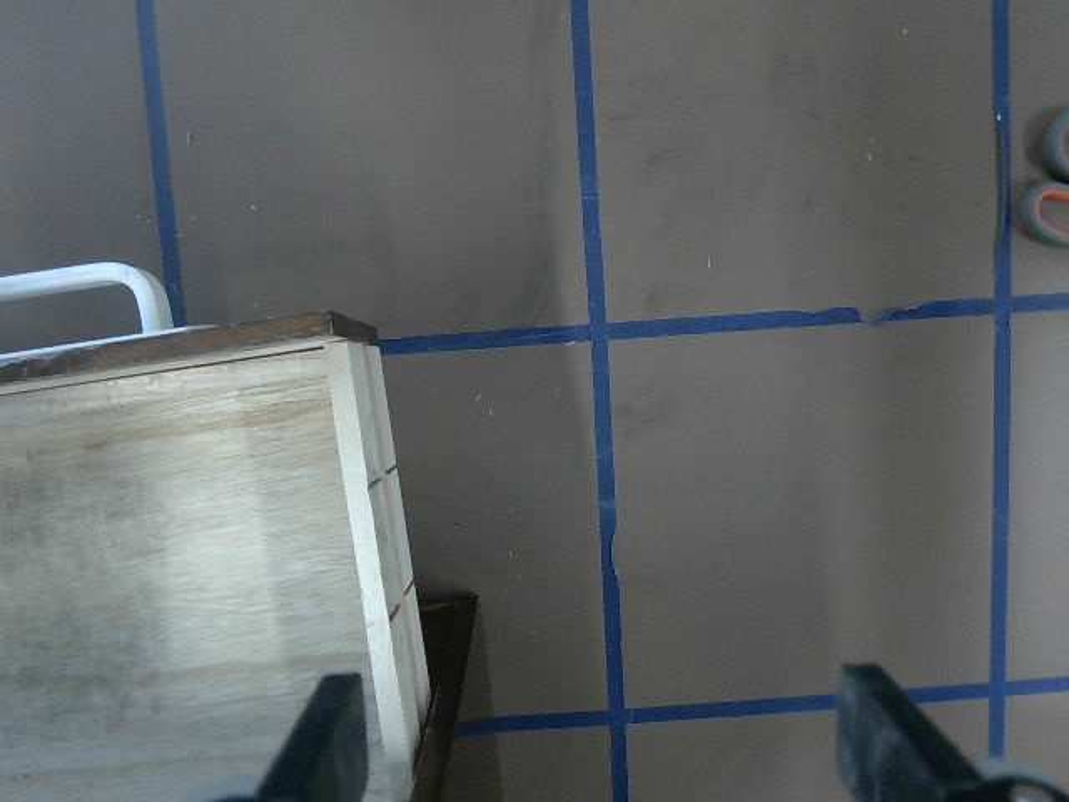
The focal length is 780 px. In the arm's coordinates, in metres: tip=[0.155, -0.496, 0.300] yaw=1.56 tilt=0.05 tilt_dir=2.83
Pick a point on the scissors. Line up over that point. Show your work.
Scissors: pixel (1044, 234)
Going straight down, the gripper lands at: (555, 472)
Gap right in the image ≈ 0.280 m
Gap up in the image ≈ 0.132 m
Image right, in the arm's axes = (cos(yaw), sin(yaw)) = (cos(1.56), sin(1.56)) = (0.011, 1.000)
Image up, in the arm's axes = (-sin(yaw), cos(yaw)) = (-1.000, 0.011)
Move = gap right × image right + gap up × image up = 0.280 × (0.011, 1.000) + 0.132 × (-1.000, 0.011) = (-0.129, 0.281) m
Goal = tip + move = (0.155, -0.496) + (-0.129, 0.281) = (0.026, -0.215) m
Distance to move = √((-0.129)² + 0.281²) = 0.309 m
Lined up to begin with (within 0.02 m)? 0.309 ≥ 0.02, so no
